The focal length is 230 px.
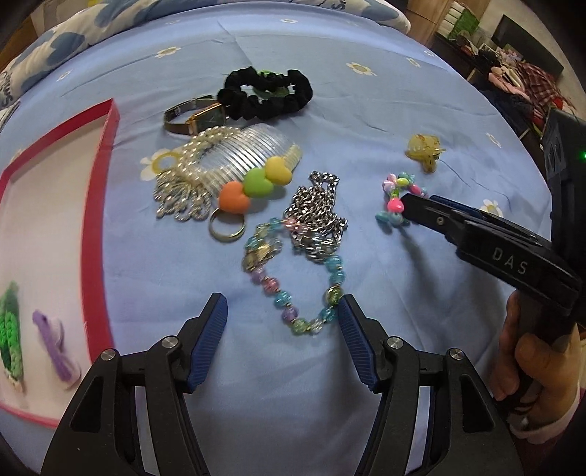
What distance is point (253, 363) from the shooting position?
0.339 ft

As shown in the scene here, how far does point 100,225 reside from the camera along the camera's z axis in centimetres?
11.9

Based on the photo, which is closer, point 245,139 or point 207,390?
point 207,390

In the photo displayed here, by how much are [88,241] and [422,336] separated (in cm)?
21.6

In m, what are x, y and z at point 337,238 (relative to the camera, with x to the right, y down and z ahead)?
(0.035, -0.001, 0.141)

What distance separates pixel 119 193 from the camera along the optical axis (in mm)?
137

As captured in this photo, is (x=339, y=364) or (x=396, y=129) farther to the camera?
(x=396, y=129)

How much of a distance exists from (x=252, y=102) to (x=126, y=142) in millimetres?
123

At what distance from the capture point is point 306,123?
18.9cm

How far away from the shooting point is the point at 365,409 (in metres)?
0.10

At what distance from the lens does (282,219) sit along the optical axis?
14.3 cm

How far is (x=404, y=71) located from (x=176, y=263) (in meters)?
0.53

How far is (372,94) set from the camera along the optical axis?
239mm

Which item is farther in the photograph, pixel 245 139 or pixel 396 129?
pixel 396 129

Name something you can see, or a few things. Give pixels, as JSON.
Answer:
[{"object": "pastel bead necklace", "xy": [293, 278]}, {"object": "silver chain", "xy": [315, 212]}]

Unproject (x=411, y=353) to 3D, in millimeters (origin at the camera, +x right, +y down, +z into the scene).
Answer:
(47, 41, 65)

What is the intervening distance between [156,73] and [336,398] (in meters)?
0.40

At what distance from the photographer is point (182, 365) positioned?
0.06m
